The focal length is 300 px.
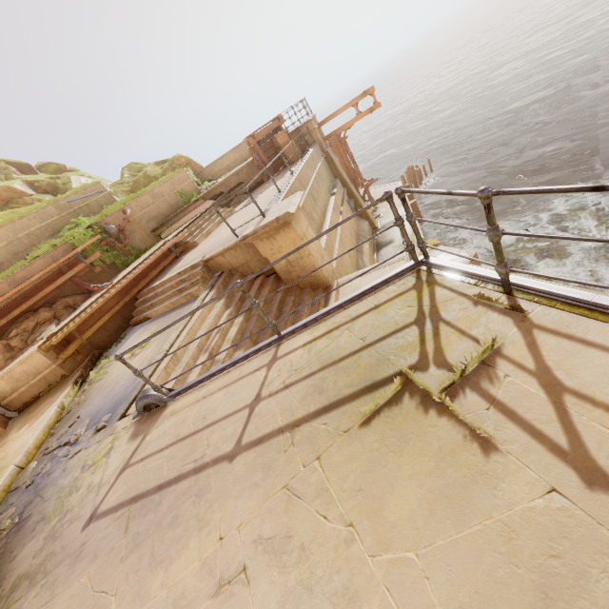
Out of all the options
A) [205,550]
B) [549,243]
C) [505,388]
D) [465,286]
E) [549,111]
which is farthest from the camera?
[549,111]

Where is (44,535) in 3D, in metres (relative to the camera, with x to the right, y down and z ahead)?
(-3.16, 2.80, 3.70)

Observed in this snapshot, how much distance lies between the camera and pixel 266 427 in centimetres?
308

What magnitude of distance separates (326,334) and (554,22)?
74745 mm

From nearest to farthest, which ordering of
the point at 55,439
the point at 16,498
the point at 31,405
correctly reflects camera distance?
the point at 16,498, the point at 55,439, the point at 31,405

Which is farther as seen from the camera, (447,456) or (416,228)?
(416,228)

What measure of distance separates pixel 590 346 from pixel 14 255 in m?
15.3

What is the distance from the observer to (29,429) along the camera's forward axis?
21.5 ft

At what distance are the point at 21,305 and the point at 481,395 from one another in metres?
12.5

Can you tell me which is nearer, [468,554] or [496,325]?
[468,554]

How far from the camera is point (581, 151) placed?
694 inches

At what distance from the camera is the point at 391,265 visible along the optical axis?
25.8 feet

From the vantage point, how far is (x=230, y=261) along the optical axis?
8680mm

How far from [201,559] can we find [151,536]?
76 cm

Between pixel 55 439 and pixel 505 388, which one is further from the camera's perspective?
pixel 55 439

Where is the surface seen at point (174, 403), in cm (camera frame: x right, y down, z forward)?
(-189, 145, 444)

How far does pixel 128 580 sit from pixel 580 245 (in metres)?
16.1

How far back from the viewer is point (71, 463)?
4.72 meters

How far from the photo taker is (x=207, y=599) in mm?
2121

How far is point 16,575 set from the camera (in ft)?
11.2

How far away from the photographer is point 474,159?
81.4 feet

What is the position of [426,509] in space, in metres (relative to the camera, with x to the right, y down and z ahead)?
(0.74, 1.24, 1.85)

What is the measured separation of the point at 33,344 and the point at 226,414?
8.65 meters
